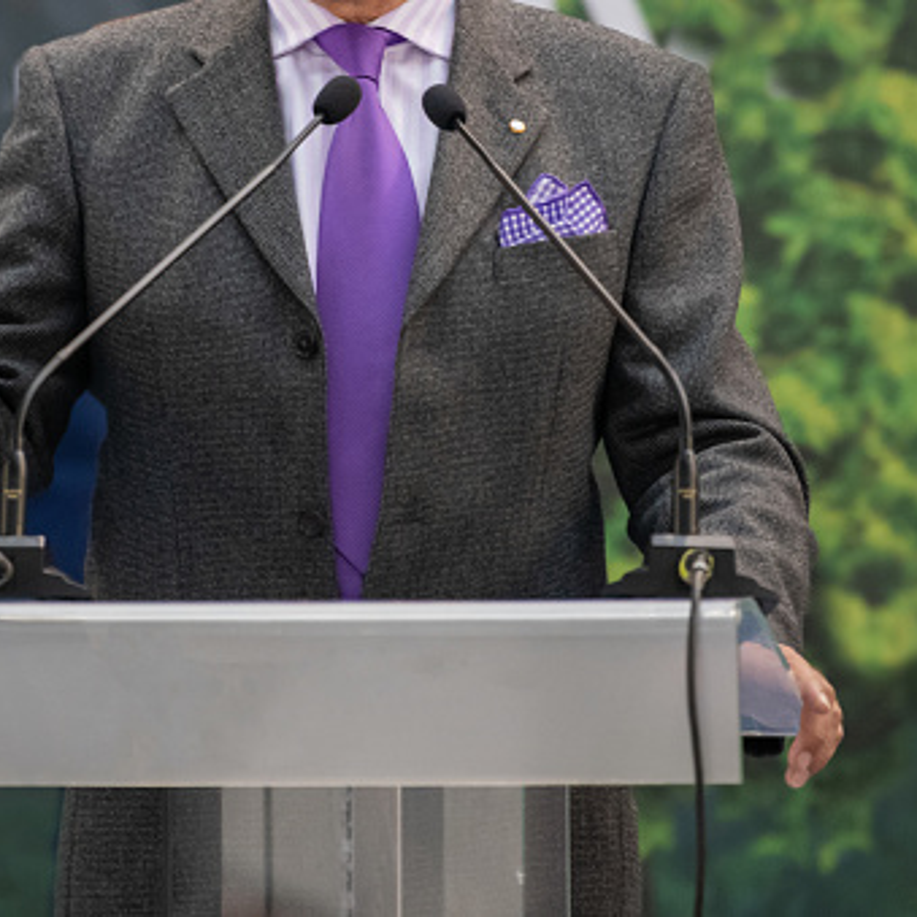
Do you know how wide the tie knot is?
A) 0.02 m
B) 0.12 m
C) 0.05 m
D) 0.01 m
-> C
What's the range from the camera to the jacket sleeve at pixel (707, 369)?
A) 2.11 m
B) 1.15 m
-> A
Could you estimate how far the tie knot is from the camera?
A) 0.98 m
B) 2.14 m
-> B
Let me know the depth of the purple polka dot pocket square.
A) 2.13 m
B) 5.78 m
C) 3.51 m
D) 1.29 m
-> A
